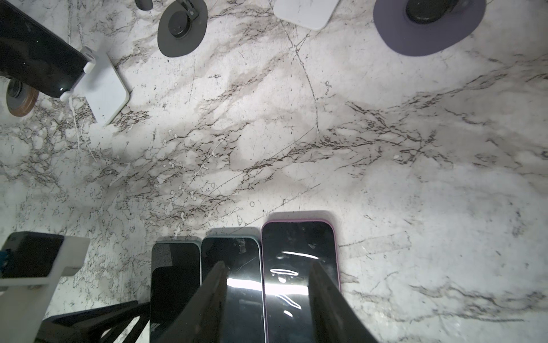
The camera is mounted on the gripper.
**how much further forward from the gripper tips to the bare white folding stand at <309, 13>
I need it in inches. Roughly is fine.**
7 in

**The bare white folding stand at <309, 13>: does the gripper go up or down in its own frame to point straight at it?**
Up

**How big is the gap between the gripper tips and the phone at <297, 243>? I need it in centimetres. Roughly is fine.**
9 cm

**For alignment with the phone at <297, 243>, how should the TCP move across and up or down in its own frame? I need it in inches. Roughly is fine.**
Right by 1 in, down by 2 in

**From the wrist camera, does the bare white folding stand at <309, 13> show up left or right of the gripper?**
Right

